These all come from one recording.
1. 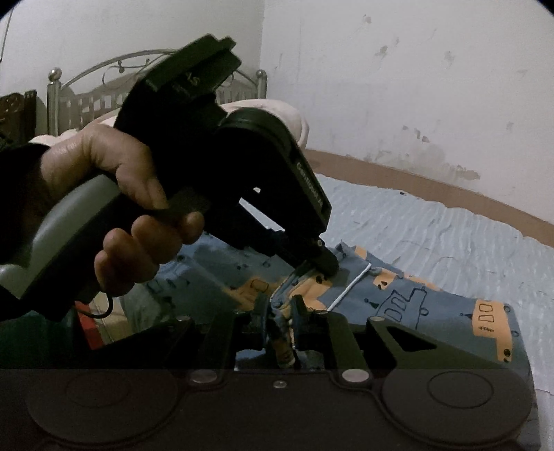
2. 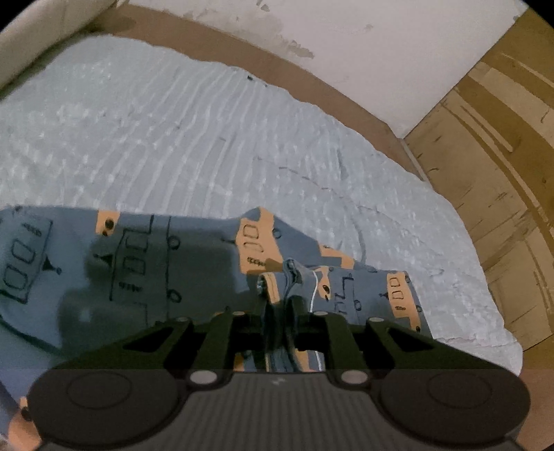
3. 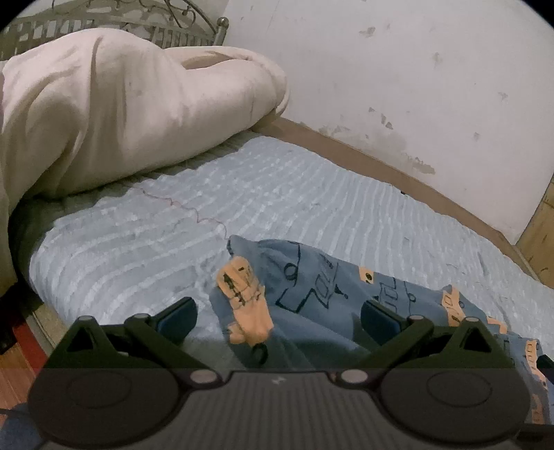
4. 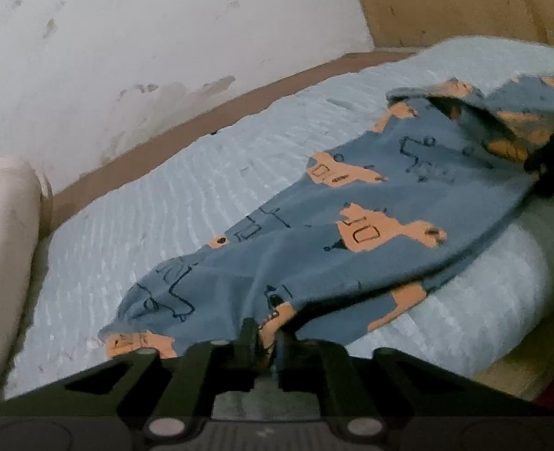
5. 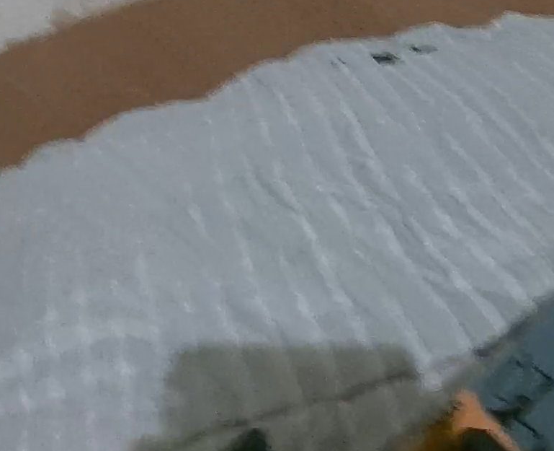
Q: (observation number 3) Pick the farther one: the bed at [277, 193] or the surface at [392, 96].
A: surface at [392, 96]
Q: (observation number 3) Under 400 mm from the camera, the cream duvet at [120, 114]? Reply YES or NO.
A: YES
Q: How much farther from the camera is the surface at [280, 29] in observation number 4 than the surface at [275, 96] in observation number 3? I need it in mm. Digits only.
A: 663
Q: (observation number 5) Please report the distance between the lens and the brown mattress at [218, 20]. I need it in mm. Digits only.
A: 796
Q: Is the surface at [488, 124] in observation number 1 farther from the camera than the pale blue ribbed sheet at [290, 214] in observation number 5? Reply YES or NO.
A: YES
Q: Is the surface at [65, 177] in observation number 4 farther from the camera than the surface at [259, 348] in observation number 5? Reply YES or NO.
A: YES
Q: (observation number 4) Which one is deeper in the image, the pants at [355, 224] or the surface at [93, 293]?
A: surface at [93, 293]
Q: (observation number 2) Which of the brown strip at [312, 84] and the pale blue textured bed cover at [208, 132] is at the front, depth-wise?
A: pale blue textured bed cover
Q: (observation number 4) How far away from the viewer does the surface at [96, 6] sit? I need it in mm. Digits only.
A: 1070
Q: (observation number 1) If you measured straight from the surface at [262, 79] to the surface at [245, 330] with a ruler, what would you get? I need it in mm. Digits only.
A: 2035
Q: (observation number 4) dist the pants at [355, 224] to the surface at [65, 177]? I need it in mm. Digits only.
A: 1521
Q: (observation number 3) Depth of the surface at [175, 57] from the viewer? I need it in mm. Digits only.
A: 665
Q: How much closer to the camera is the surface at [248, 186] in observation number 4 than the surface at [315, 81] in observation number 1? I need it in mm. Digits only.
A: 1082
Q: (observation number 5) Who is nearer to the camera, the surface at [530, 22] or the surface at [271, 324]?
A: surface at [271, 324]
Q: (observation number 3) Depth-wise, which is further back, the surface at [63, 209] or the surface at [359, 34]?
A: surface at [359, 34]
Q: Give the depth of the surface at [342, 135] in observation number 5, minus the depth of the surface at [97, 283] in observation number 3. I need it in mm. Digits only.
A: 215
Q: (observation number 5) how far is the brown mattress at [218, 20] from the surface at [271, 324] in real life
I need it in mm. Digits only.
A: 672
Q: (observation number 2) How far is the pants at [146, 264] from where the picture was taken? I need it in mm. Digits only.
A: 157
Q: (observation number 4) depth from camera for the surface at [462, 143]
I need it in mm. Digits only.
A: 248
